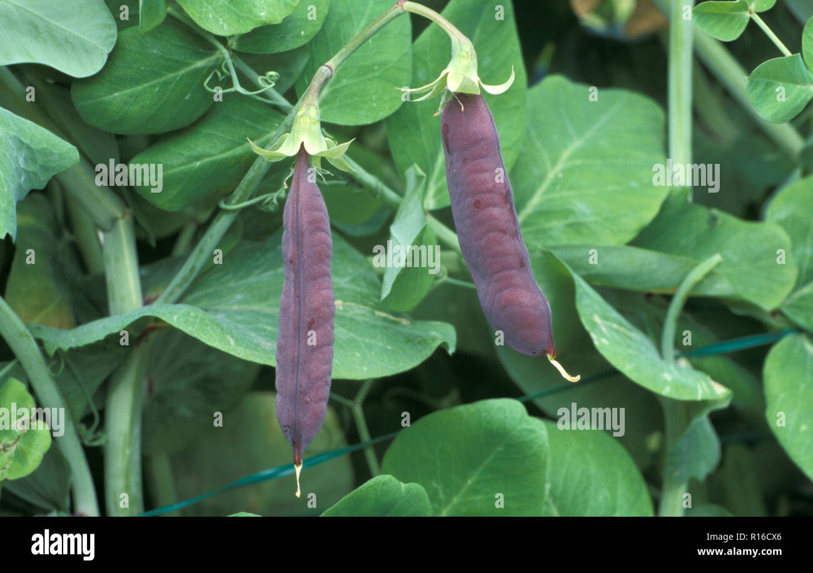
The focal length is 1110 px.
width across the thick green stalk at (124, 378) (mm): 9
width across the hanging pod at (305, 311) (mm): 12
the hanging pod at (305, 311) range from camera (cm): 24.3
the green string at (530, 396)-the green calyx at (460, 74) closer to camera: green calyx
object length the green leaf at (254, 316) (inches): 4.3
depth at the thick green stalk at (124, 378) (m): 0.300
